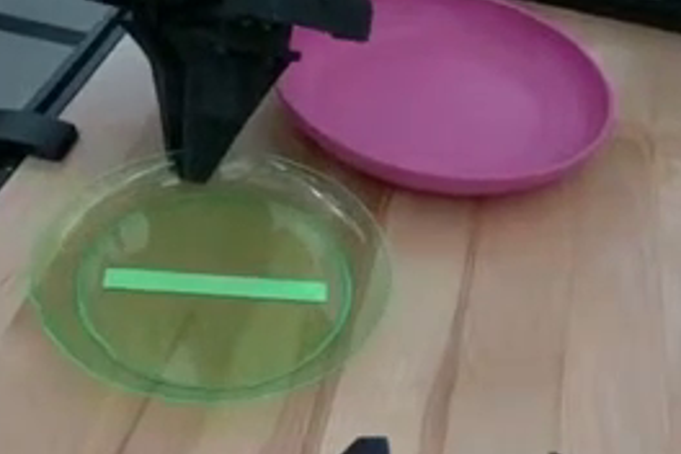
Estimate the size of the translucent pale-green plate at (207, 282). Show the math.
Real size ≈ 15.8 cm
Opposite edges: (32, 279), (390, 279)
Size in the image = 390 − 32 = 358 px
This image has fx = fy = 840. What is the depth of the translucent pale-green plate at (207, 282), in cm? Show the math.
Depth = focal length × real size ÷ size in the image = 840 × 15.8 ÷ 358 = 37.1 cm
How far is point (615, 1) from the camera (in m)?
0.574
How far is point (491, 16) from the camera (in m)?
0.522
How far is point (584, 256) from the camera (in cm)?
41.4
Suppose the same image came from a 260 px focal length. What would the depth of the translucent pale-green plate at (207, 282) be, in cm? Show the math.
Depth = focal length × real size ÷ size in the image = 260 × 15.8 ÷ 358 = 11.5 cm
